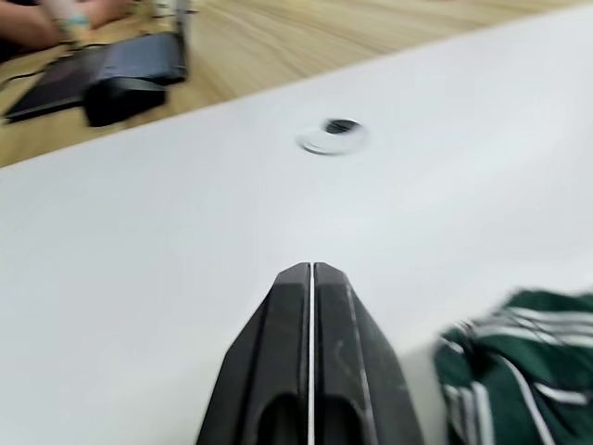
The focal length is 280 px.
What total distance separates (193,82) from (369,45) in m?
0.241

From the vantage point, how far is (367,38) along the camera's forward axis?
0.402 m

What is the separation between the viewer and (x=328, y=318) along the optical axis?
0.066 meters

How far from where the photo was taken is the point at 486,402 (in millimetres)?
106

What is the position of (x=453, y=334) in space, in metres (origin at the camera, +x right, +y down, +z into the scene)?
(0.062, 0.038, 0.115)

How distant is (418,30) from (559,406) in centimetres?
47.6

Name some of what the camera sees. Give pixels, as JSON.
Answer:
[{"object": "laptop", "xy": [56, 82]}, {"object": "shirt", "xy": [518, 370]}, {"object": "dark mouse", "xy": [124, 97]}]

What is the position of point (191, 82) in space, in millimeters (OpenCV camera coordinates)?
(-148, -211, 371)

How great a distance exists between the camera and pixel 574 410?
0.095m

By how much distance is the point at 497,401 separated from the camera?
0.343 feet

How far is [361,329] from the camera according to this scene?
0.065m

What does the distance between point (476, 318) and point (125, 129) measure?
36.5 centimetres

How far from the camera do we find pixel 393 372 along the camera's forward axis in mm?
59

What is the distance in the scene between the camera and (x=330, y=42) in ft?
1.340

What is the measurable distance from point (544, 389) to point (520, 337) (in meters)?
0.019
